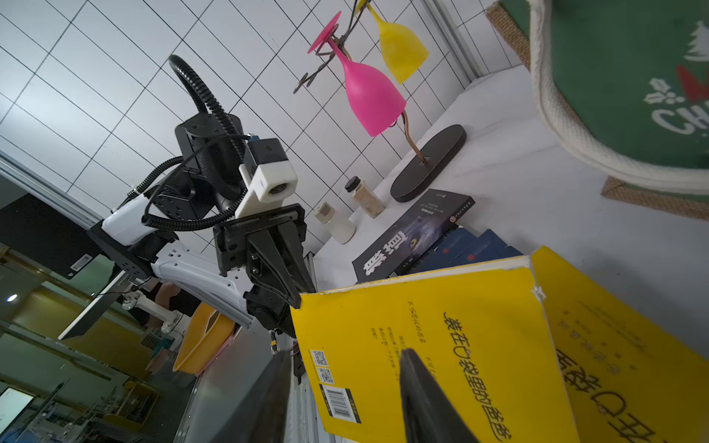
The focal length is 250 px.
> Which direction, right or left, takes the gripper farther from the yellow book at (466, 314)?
Left
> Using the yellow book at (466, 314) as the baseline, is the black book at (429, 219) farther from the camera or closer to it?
Farther
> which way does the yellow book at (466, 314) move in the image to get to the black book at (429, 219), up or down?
Up
